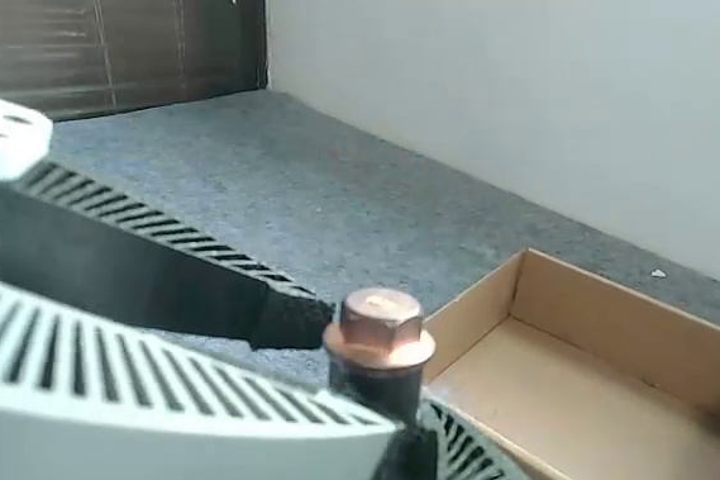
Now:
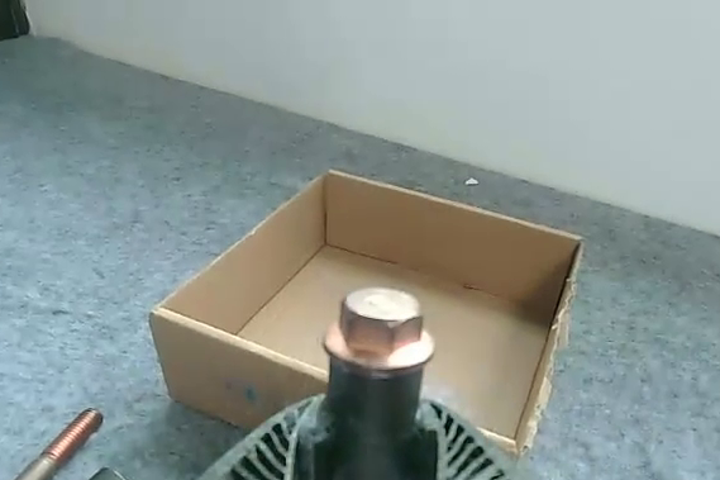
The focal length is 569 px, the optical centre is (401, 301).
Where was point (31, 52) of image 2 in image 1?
[266, 104]
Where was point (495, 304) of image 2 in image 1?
[678, 407]
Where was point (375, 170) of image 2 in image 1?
[558, 247]
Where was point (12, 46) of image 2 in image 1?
[252, 97]
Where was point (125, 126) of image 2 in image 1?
[337, 178]
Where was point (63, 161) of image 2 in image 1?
[286, 203]
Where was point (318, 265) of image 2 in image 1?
[500, 334]
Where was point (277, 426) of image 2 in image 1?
on the gripper
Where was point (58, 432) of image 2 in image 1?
hidden
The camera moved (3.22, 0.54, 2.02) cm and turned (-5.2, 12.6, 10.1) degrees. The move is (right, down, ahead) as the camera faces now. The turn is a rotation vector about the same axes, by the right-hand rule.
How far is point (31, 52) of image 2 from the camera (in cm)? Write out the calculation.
Match in image 1: (266, 104)
Lens distortion: small
Without the rotation = (266, 104) rotated by (5.2, -12.6, -10.1) degrees = (73, 66)
Shift in x = 73 - 31 = 42 px
Pixels from centre = 73 - 401 = -328 px
Depth = (focal length * move right - pixels from centre * move ahead) / shift = (569 * 3.22 - (-328) * 2.02) / 42 = (1832.18 - (-662.56)) / 42 = 2494.74 / 42 = 59.4 cm
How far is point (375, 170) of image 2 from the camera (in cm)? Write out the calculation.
Match in image 1: (558, 247)
Lens distortion: small
Without the rotation = (558, 247) rotated by (5.2, -12.6, -10.1) degrees = (415, 182)
Shift in x = 415 - 375 = 40 px
Pixels from centre = 415 - 401 = 14 px
Depth = (focal length * move right - pixels from centre * move ahead) / shift = (569 * 3.22 - 14 * 2.02) / 40 = (1832.18 - 28.28) / 40 = 1803.9 / 40 = 45.1 cm
